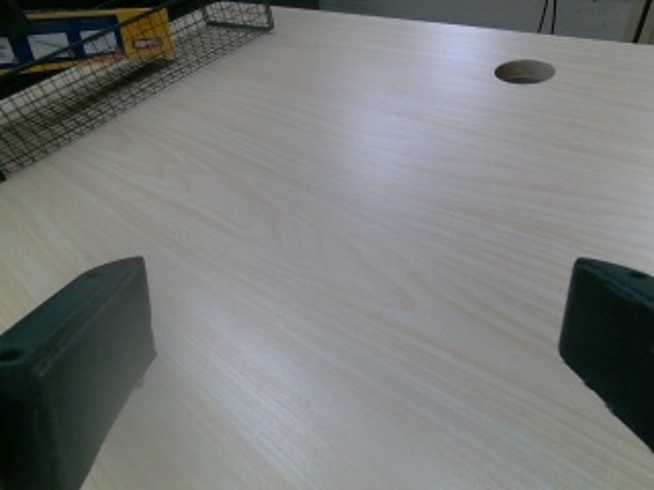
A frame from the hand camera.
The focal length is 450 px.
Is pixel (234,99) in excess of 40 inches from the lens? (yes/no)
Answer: no
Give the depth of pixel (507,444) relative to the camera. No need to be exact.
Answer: about 7 inches
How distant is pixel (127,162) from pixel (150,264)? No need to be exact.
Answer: about 6 inches
